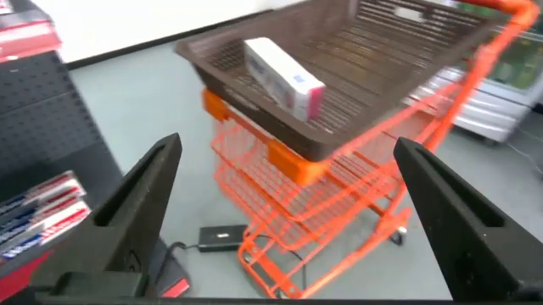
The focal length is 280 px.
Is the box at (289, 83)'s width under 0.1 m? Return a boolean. true
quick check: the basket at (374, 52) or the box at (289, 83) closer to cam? box
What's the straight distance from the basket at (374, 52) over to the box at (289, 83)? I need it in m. 0.246
